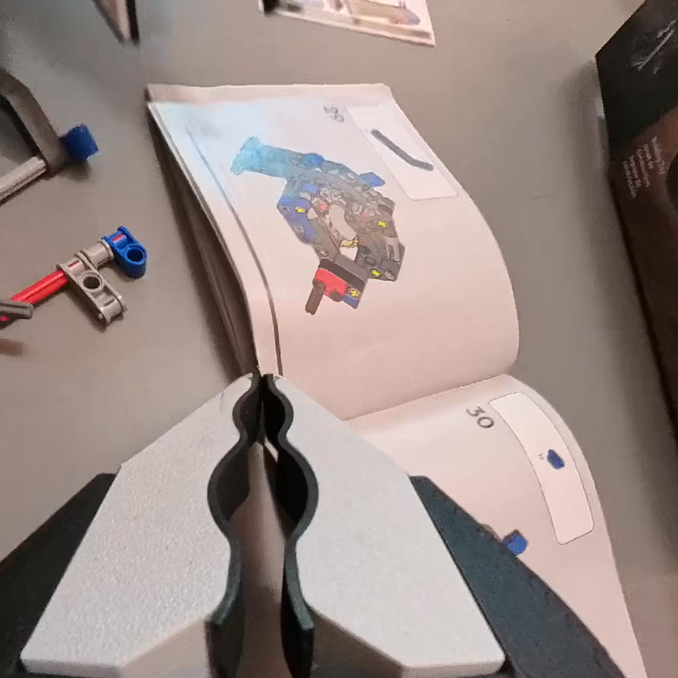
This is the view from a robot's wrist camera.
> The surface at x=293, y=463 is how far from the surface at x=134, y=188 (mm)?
124 mm
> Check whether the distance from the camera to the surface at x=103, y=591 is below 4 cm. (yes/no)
no
